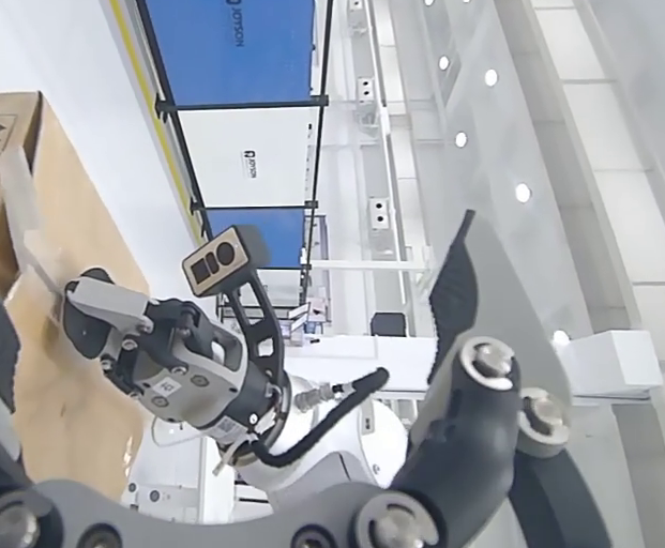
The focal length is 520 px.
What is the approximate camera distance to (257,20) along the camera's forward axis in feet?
8.56

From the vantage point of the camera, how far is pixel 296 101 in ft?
10.63

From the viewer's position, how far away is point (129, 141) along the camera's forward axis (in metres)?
2.70

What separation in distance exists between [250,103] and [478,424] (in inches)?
133.26

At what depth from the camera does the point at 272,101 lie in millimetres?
3225

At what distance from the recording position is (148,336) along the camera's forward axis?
0.30m

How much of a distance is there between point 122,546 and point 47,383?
283mm

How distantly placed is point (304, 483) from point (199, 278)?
0.16 metres

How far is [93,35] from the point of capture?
6.799 ft

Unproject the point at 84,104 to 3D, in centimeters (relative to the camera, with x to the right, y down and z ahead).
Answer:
(-108.3, -74.4, 204.0)

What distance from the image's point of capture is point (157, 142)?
10.726ft

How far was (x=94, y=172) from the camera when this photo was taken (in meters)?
2.21

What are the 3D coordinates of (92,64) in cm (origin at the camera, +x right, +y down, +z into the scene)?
(-108.4, -96.0, 210.0)

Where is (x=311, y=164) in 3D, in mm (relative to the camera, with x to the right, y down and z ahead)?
(-146, -833, 3924)

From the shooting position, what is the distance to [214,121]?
132.44 inches

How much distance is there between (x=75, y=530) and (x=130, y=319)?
25.3 centimetres

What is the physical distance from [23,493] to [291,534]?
0.03m
